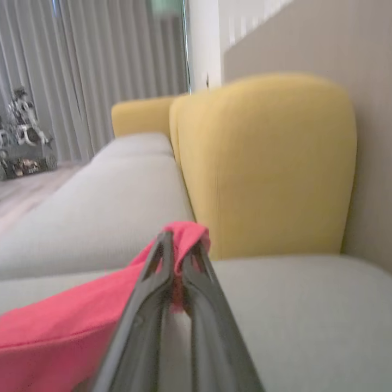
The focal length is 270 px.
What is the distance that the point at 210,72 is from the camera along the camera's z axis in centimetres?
210.0

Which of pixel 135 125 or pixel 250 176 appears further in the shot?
pixel 135 125

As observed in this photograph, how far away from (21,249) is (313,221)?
2.235ft

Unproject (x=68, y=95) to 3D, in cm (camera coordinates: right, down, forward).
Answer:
(-163.8, -129.0, 342.5)

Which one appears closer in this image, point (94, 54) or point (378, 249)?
point (378, 249)

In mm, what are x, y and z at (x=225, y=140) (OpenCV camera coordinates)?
(56, -105, 530)

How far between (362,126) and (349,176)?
4.21 inches

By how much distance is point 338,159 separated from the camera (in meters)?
0.547

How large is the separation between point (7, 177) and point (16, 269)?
9.575 feet

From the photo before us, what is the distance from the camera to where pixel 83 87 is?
3426 millimetres

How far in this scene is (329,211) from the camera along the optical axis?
585 millimetres

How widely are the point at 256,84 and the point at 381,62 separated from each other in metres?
0.227

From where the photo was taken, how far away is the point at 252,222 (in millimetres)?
574

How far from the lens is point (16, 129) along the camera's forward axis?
308.9 cm

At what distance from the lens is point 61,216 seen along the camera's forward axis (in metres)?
0.734

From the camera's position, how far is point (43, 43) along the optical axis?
3.228 metres

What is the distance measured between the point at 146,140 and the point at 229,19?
97.2cm

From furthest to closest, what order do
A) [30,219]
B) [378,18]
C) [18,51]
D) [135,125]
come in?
[18,51] > [135,125] > [30,219] > [378,18]

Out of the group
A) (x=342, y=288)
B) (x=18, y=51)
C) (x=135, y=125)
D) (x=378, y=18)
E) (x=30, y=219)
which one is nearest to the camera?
(x=342, y=288)

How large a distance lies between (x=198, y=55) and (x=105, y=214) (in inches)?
91.38

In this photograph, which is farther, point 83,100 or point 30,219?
point 83,100

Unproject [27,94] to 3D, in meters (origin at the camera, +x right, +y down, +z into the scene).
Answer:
(-2.140, -1.306, 3.348)

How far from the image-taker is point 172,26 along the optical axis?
3.374 metres
